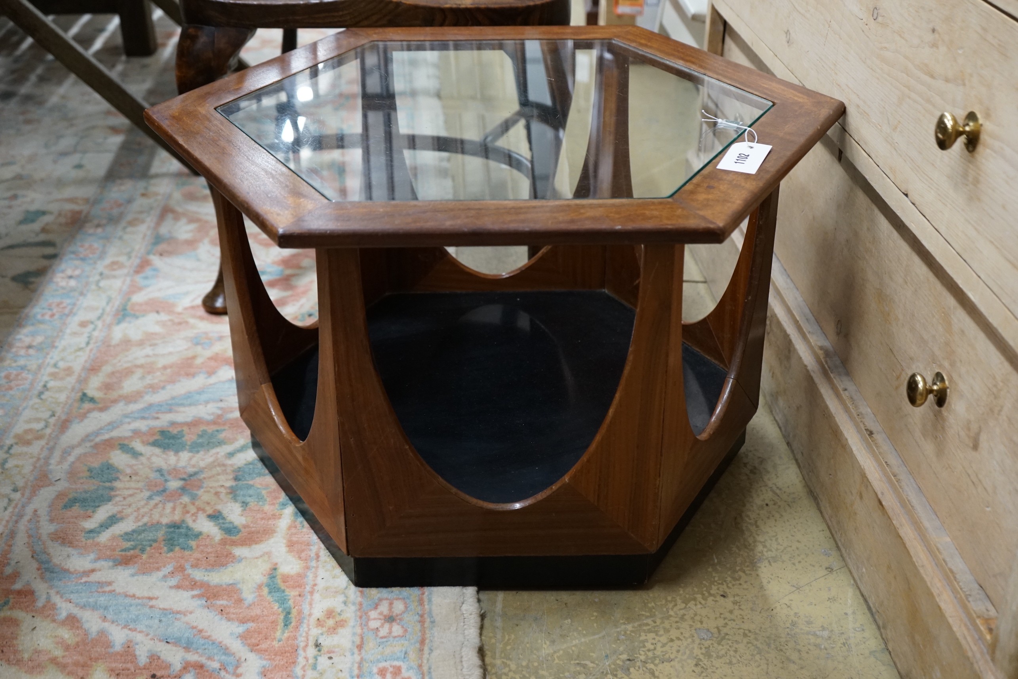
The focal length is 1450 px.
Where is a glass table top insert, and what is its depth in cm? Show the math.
Position in the image: (495, 121)
Opposite edges: (226, 117), (767, 109)
Span in the image = sqrt((767 - 226)^2 + (117 - 109)^2) = 541 px
True span ≈ 50.1 cm
Distance = focal length * true span / span in the image = 1450 * 50.1 / 541 = 134.3 cm
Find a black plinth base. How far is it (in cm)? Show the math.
Position in the image: (500, 566)
Opposite edges: (333, 554), (667, 554)
Span in the image = 667 - 333 = 334 px
True span ≈ 31.8 cm
Distance = focal length * true span / span in the image = 1450 * 31.8 / 334 = 138.1 cm
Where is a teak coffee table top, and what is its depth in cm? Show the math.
Position in the image: (476, 138)
Opposite edges: (166, 138), (828, 128)
Span in the image = sqrt((828 - 166)^2 + (138 - 128)^2) = 662 px
True span ≈ 59.3 cm
Distance = focal length * true span / span in the image = 1450 * 59.3 / 662 = 129.9 cm
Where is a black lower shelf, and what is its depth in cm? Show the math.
Position in the image: (498, 382)
Opposite edges: (275, 385), (724, 379)
Span in the image = sqrt((724 - 275)^2 + (385 - 379)^2) = 449 px
True span ≈ 47.3 cm
Distance = focal length * true span / span in the image = 1450 * 47.3 / 449 = 152.8 cm
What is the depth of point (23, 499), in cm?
150.0
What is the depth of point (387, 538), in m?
1.344
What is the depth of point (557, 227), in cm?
114.4
